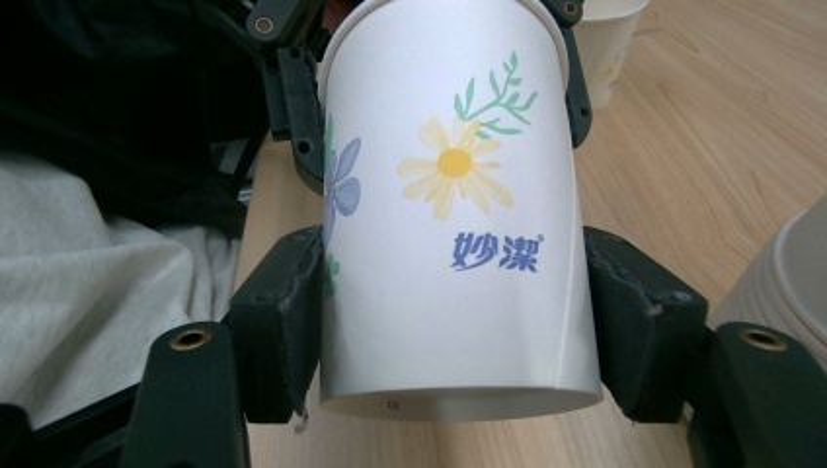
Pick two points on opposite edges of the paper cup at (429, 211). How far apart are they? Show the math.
Actual size ≈ 5.1 cm
Edge pixels: (325, 212), (579, 210)
Apparent size = √((579 − 325)² + (212 − 210)²) = 254 px
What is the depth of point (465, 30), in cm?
8.3
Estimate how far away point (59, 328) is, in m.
0.201
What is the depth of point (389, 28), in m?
0.087
